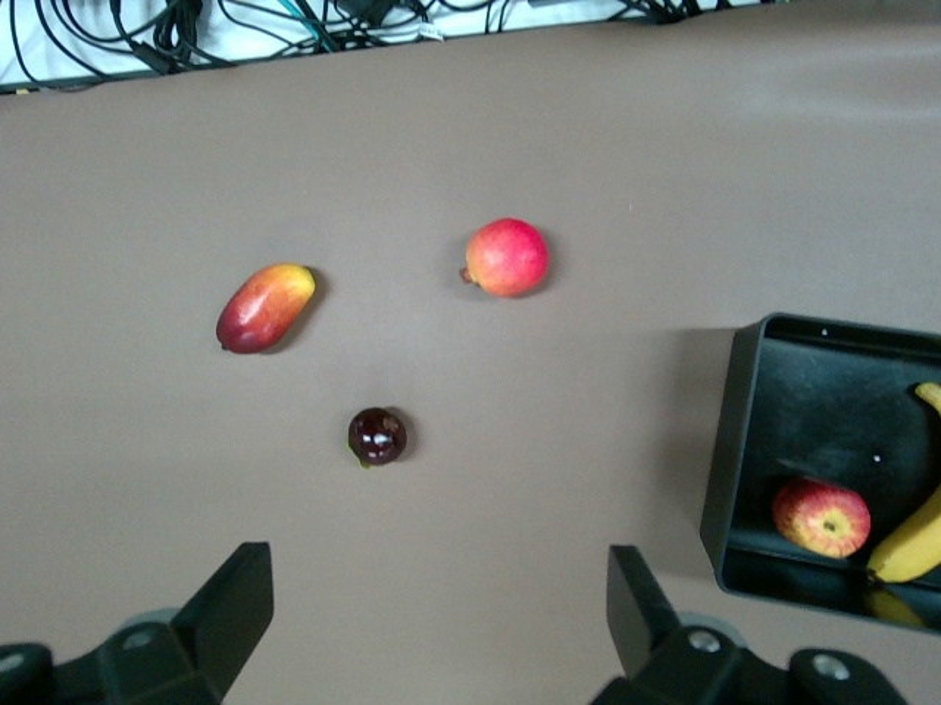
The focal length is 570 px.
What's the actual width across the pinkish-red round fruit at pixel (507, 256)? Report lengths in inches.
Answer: I'd say 3.2 in.
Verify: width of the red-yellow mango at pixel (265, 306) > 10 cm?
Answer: no
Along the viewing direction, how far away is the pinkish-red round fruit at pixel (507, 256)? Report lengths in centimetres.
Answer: Roughly 52.8 cm from the viewpoint.
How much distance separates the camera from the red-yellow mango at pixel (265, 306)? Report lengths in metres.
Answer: I'd say 0.583 m.
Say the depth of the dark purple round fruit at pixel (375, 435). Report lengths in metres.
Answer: The dark purple round fruit at pixel (375, 435) sits about 0.572 m away.
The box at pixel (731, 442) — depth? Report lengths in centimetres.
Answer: 51.1 cm or so.
